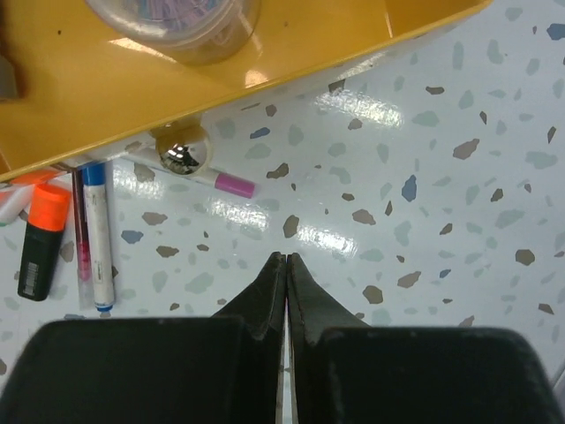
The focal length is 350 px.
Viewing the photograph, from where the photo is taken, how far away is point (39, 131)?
175mm

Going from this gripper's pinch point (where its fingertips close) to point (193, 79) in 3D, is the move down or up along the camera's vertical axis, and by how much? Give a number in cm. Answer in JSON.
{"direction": "up", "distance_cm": 8.5}

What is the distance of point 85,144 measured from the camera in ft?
0.583

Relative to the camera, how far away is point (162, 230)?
295 mm

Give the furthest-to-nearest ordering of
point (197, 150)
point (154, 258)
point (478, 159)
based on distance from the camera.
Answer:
point (154, 258)
point (478, 159)
point (197, 150)

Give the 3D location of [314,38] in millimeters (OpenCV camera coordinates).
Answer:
(12, -86, 166)

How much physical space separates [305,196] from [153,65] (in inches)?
6.10

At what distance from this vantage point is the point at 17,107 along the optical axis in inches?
6.74

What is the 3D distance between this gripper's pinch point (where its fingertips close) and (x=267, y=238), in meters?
0.149

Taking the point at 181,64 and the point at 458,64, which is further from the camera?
the point at 458,64

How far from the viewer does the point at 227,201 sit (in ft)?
0.948

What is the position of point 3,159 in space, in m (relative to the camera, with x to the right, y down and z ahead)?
(-0.149, -0.030, 0.178)

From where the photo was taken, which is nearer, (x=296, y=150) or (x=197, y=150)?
(x=197, y=150)

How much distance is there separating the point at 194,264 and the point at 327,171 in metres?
0.140

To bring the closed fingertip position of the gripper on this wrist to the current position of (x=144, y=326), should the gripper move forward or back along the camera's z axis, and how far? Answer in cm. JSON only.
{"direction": "back", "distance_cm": 11.5}

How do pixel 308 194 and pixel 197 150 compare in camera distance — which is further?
pixel 308 194

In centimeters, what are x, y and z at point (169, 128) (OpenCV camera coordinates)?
(-4.2, -3.1, 12.0)

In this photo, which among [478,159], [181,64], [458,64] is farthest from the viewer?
[478,159]

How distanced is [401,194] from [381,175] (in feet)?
0.078

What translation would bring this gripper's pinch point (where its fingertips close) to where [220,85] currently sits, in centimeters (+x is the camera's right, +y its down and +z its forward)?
(-3.3, -8.3, 2.1)

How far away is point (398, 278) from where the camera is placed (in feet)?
1.014

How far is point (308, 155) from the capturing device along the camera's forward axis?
278mm

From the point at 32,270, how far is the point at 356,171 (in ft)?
0.932

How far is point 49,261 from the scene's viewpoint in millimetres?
290

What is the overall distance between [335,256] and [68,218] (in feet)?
0.754

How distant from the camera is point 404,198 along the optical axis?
0.946 feet
